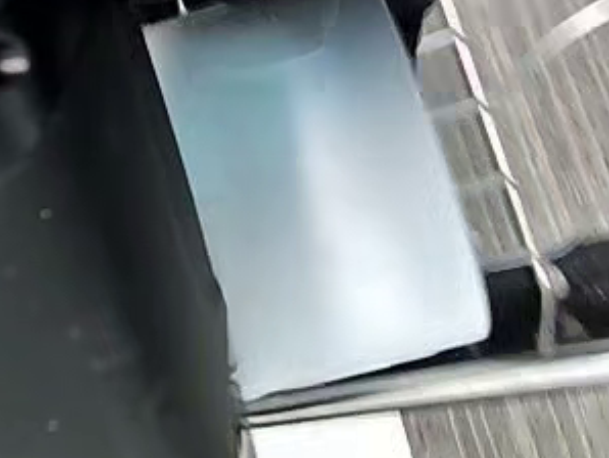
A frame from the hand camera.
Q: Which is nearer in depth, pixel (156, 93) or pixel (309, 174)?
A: pixel (156, 93)
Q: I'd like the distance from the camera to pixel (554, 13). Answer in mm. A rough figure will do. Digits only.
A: 565
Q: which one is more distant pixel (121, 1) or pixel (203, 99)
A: pixel (203, 99)
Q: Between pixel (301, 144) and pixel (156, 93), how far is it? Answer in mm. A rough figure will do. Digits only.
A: 38
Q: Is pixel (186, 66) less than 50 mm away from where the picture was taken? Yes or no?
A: no
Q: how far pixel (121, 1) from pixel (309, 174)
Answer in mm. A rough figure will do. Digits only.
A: 47
